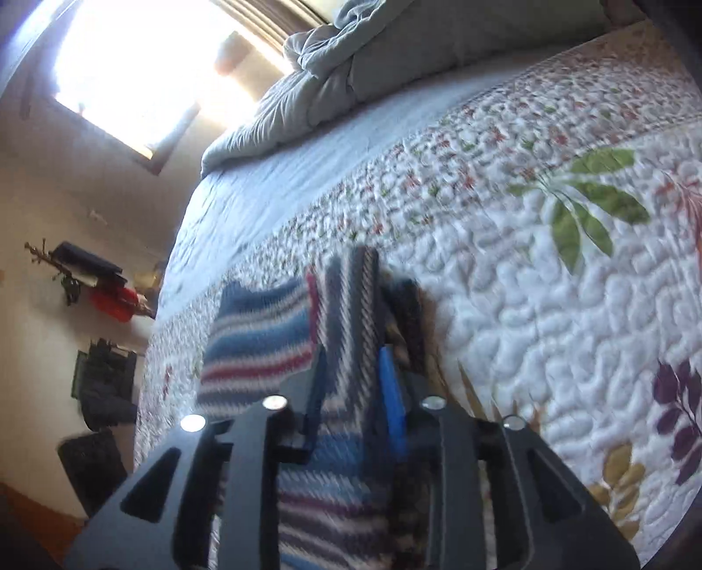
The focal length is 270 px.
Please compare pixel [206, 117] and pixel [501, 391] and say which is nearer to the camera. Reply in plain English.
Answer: Pixel [501, 391] is the nearer one.
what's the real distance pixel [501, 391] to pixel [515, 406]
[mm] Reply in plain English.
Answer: Approximately 12 millimeters.
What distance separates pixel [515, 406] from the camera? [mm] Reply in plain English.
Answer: It's roughly 109 millimeters from the lens.
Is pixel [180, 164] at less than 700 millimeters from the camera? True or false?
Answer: False
